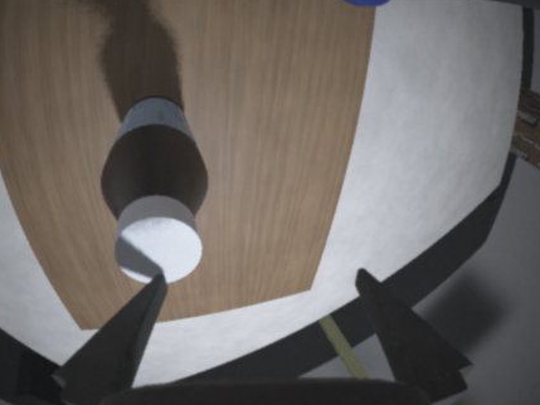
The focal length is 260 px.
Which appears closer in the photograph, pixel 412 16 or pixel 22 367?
pixel 412 16

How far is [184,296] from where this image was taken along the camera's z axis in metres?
0.32

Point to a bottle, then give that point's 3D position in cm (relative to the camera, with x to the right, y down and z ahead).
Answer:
[155, 171], at (-4.3, -1.2, 9.3)

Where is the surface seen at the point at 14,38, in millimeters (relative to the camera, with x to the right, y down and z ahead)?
(-197, -130, 106)

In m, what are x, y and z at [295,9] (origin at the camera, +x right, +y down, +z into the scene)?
(0.025, -0.169, 0.189)

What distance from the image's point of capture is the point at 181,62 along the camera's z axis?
0.18 m

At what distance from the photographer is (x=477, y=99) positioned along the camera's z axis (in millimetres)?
356

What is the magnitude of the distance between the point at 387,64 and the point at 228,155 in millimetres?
207

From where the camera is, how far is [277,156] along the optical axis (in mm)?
264

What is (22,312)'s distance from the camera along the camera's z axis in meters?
0.23

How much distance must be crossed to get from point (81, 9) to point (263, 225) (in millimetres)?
285

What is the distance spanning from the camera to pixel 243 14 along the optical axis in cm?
17.7

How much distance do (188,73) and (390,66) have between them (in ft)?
0.73

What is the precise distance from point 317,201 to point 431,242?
1.344 ft

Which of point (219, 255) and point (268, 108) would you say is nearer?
point (268, 108)

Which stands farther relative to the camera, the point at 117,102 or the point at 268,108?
the point at 268,108

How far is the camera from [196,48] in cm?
18.0

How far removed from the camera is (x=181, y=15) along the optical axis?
0.16 m
